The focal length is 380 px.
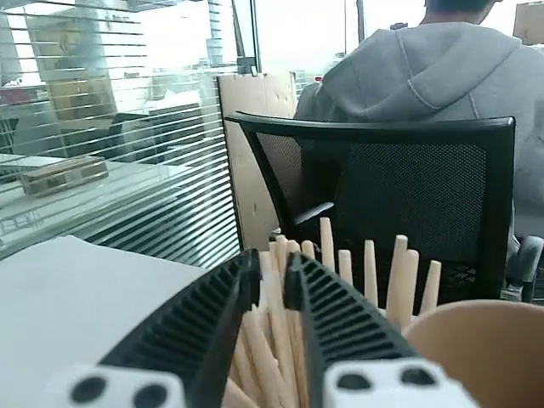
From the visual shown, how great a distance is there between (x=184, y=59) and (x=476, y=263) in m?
0.931

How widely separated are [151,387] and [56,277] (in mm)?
608

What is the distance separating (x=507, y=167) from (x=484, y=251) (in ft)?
0.432

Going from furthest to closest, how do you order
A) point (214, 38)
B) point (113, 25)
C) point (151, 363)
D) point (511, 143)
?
1. point (214, 38)
2. point (113, 25)
3. point (511, 143)
4. point (151, 363)

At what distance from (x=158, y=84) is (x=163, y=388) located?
107.2cm

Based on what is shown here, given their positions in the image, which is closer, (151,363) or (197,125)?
(151,363)

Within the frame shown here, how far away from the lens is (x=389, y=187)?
58.2 cm

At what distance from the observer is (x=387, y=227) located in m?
0.619

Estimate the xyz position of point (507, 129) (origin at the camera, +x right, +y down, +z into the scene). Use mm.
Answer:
(270, -77, 436)

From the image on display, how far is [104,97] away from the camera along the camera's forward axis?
3.030 ft

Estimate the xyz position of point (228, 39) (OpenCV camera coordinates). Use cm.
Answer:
(-13.0, -52.8, 128.8)

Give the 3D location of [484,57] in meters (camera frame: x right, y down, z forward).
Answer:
(0.328, -0.213, 0.586)

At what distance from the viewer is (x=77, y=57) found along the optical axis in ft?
2.870

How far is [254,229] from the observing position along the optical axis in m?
0.948

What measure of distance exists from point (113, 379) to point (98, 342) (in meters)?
0.421

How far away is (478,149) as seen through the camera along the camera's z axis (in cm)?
47.8

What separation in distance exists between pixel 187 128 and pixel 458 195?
79.7 centimetres

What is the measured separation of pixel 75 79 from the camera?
0.870m

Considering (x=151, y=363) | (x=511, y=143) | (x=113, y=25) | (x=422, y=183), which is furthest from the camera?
(x=113, y=25)

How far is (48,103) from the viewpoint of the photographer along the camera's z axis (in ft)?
2.704

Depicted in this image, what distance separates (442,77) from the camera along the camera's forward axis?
1.962 ft

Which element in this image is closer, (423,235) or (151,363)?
(151,363)

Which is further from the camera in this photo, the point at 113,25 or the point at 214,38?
the point at 214,38
